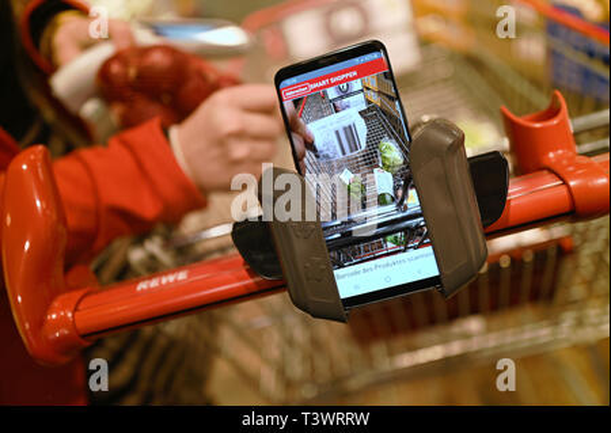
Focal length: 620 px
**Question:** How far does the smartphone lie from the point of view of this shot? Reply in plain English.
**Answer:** The estimated depth of the smartphone from the camera is 14.7 in.

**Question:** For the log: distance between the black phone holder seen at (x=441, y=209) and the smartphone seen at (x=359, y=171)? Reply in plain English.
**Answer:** The black phone holder seen at (x=441, y=209) and the smartphone seen at (x=359, y=171) are 2.2 in apart.

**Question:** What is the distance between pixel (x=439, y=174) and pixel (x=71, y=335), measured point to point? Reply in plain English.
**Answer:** Between pixel (x=439, y=174) and pixel (x=71, y=335), the distance is 10.2 in.

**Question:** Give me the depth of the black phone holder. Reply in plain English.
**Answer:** From the viewpoint of this photo, the black phone holder is 13.9 in away.

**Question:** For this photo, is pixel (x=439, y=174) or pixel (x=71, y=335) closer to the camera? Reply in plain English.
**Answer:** Between pixel (x=439, y=174) and pixel (x=71, y=335), the one closer to the camera is pixel (x=439, y=174).

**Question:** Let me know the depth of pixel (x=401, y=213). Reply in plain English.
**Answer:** Pixel (x=401, y=213) has a depth from the camera of 14.4 in.

